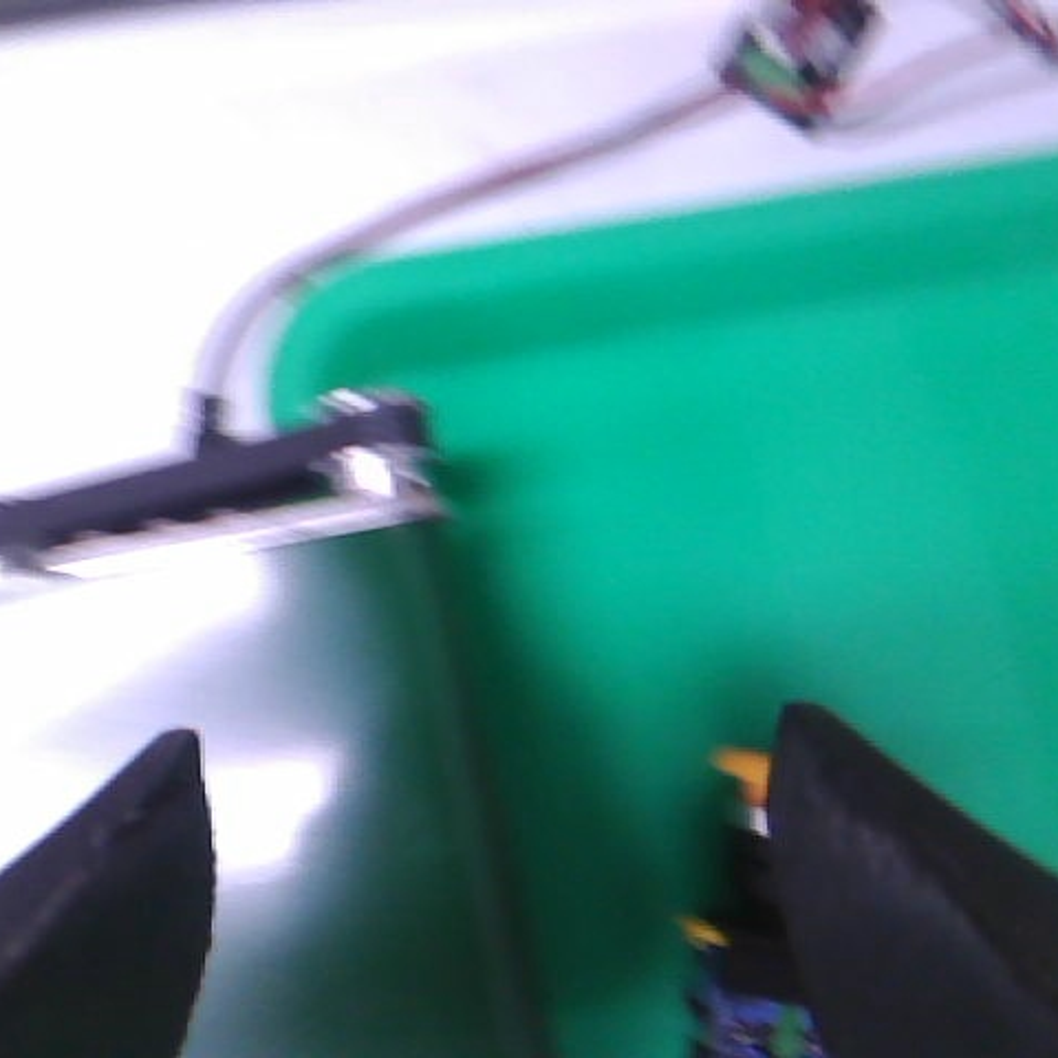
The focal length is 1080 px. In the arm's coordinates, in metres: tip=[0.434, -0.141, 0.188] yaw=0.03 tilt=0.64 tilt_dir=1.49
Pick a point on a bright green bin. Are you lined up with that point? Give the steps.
Bright green bin: pixel (847, 450)
Where the gripper would land if lowered vertically: (466, 810)
Gap right in the image ≈ 0.111 m
Gap up in the image ≈ 0.094 m
Image right, in the arm's axes = (cos(yaw), sin(yaw)) = (cos(0.03), sin(0.03)) = (1.000, 0.030)
Image up, in the arm's axes = (-sin(yaw), cos(yaw)) = (-0.030, 1.000)
Move = gap right × image right + gap up × image up = 0.111 × (1.000, 0.030) + 0.094 × (-0.030, 1.000) = (0.108, 0.097) m
New position = tip + move = (0.434, -0.141) + (0.108, 0.097) = (0.542, -0.044) m
Length of the move = √(0.108² + 0.097²) = 0.145 m
Lined up (within 0.02 m)? 0.145 ≥ 0.02, so no
